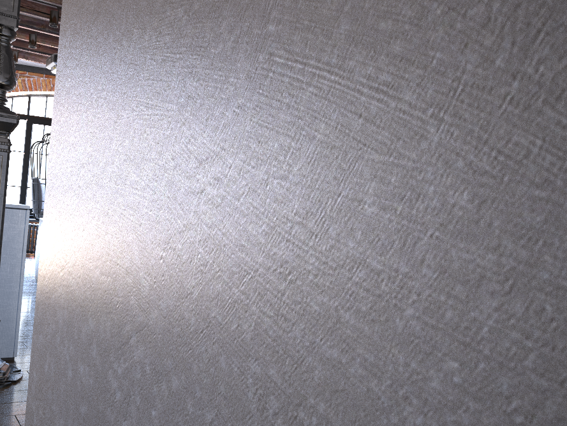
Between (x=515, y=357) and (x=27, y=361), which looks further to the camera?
(x=27, y=361)

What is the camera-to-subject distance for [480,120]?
0.96 feet

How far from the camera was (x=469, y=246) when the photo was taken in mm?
292

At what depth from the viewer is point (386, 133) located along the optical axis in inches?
13.7

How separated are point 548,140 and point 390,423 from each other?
0.18 metres

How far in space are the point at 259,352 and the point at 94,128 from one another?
1.76ft

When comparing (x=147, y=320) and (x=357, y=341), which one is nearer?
(x=357, y=341)

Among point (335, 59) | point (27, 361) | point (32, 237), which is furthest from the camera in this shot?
point (32, 237)

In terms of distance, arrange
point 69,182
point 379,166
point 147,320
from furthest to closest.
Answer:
point 69,182
point 147,320
point 379,166

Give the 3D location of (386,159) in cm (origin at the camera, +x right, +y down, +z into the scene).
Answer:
(6, -3, 35)

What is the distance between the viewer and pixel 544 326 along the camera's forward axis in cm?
26

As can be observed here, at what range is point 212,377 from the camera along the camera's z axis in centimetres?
50

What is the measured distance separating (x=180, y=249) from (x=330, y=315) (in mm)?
240

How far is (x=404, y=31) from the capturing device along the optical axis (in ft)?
1.12

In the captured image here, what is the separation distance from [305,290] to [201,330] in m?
0.16

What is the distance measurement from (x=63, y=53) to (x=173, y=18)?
506 millimetres

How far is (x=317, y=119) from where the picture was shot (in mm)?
404

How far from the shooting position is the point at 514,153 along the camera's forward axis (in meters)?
0.28

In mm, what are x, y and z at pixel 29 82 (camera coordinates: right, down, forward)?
(-3673, -1892, 8127)

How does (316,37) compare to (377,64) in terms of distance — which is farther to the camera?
(316,37)

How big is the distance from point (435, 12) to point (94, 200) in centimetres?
62

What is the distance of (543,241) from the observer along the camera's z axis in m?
0.26

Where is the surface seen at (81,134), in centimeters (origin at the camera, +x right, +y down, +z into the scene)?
(-32, -13, 90)
